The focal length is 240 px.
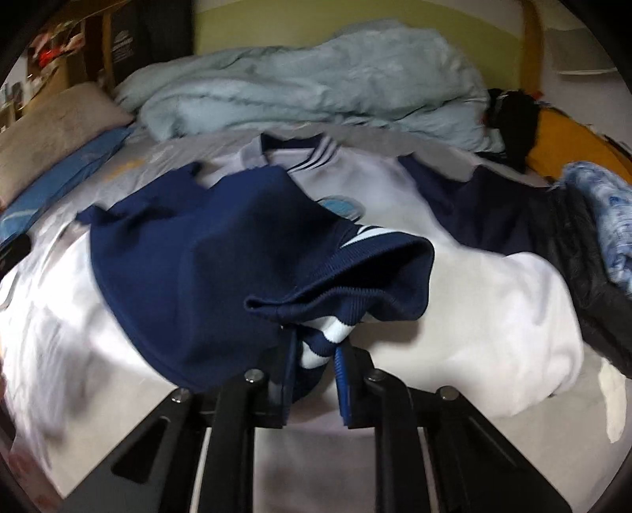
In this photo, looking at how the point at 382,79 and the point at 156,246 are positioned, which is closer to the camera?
the point at 156,246

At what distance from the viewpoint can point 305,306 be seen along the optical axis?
0.316 feet

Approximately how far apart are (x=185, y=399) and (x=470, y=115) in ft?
2.348

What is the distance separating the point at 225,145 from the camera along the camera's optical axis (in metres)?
0.498

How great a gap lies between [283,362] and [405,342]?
0.086 metres

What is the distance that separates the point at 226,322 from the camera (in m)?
0.137

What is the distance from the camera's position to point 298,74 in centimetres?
52.1

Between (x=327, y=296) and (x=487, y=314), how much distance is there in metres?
0.122

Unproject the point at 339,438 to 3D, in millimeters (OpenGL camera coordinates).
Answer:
(15, -99, -114)

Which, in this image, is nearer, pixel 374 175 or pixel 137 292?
pixel 137 292

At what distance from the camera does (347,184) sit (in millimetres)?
316

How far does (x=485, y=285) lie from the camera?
0.481 ft

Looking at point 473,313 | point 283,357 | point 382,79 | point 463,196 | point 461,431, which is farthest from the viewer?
point 382,79

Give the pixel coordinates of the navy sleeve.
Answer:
(189, 268)

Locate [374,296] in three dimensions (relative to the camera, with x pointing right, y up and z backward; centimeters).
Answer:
(2.3, -1.1, -9.2)

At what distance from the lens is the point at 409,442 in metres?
0.047

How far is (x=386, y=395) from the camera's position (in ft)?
0.219

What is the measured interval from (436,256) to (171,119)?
0.771 meters
